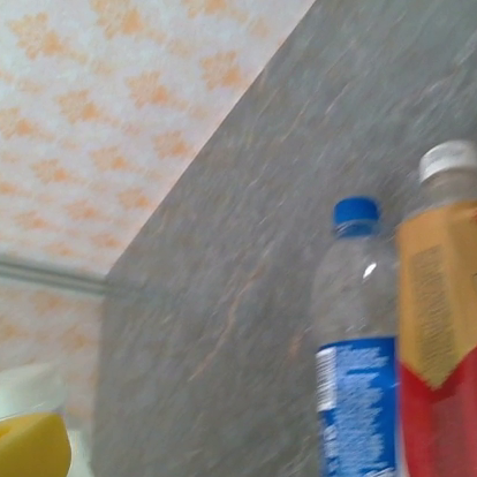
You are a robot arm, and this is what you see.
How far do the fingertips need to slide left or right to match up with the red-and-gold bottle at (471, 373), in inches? 2.7 in to the right
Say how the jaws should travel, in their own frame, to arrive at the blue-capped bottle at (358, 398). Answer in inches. 1.4 in to the right, 3.6 in down, 4.4 in forward
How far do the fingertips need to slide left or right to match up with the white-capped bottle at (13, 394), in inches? 4.8 in to the left
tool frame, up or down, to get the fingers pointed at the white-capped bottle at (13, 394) Down
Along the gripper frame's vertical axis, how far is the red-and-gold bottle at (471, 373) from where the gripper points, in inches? 1.6 in down
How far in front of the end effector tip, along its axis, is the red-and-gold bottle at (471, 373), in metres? 0.068 m
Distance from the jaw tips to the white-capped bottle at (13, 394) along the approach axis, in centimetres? 8.1 cm
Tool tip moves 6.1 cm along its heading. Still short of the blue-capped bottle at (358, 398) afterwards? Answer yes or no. Yes
